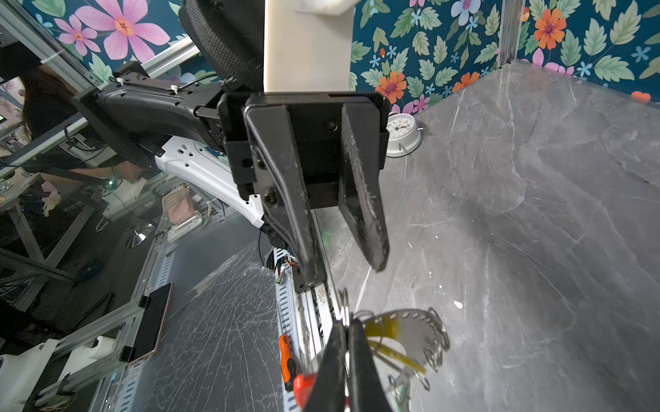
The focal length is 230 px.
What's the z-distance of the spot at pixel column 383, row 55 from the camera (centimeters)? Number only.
65.2
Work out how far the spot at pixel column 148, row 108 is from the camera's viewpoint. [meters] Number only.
0.257
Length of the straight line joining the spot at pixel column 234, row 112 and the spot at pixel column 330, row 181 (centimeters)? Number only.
6.9
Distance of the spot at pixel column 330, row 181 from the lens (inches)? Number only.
6.1
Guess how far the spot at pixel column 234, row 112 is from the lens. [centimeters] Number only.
13.2
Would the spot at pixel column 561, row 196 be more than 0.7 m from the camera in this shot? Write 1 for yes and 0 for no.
0
